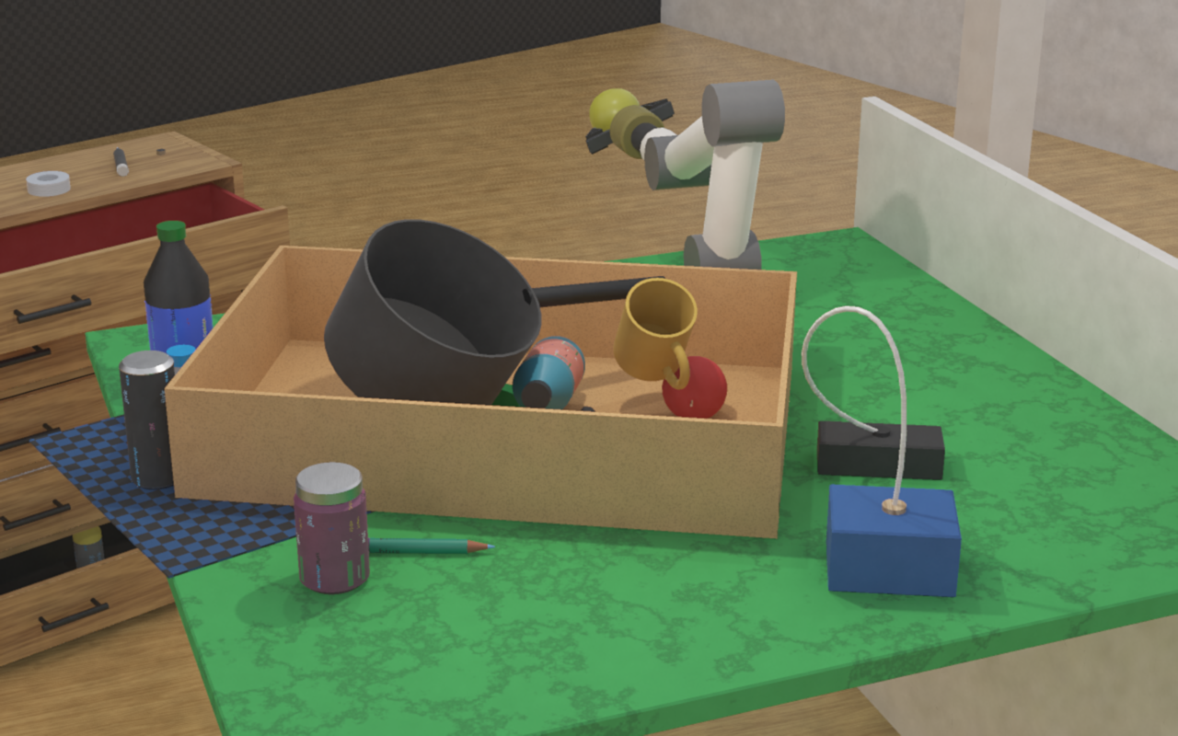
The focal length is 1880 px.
<question>What is the depth value of the jar near (331,528), in feet? Write numbers in words.</question>
<answer>Six feet</answer>
<question>What is the depth value of the marker near (425,546), in feet? Write numbers in words.</question>
<answer>Six feet</answer>
<question>What is the depth value of the can near (147,417), in feet? Write numbers in words.</question>
<answer>Six feet</answer>
<question>What is the depth value of the bottle near (548,374), in feet? Write numbers in words.</question>
<answer>Six feet</answer>
<question>What is the depth value of the spot at (339,308), in feet? Write numbers in words.</question>
<answer>Six feet</answer>
